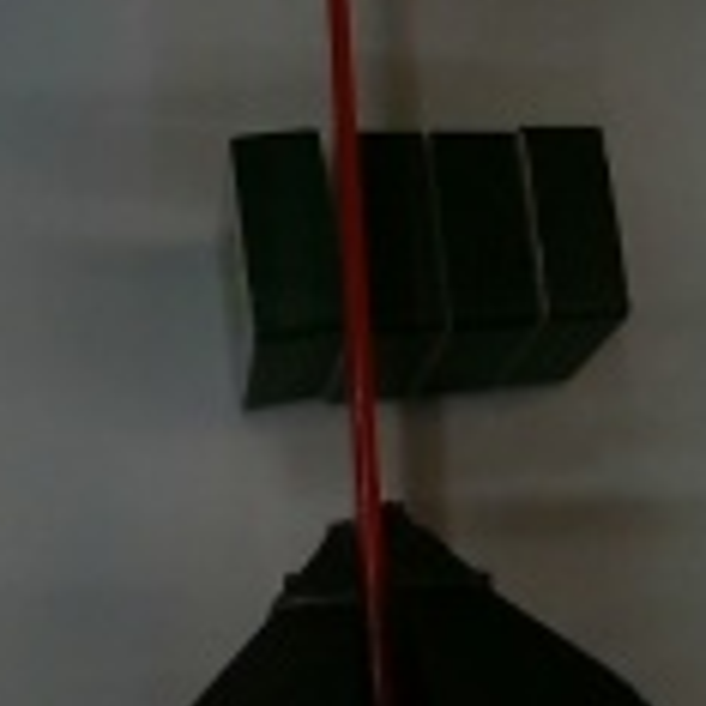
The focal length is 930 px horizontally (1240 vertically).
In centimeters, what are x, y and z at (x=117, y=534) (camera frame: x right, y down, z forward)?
(-5.2, 3.0, 20.5)

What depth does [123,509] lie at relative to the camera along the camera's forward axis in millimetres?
206

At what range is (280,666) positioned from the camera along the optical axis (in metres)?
0.10

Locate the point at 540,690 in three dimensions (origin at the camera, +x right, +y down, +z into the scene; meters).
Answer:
(0.018, 0.025, 0.090)

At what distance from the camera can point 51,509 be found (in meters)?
0.20

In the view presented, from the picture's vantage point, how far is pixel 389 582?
0.12 metres

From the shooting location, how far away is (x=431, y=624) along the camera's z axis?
0.342 feet

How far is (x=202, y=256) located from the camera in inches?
8.77

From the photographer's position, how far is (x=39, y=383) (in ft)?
0.69

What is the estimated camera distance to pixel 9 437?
20.7cm

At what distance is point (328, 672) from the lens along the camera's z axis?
96 mm
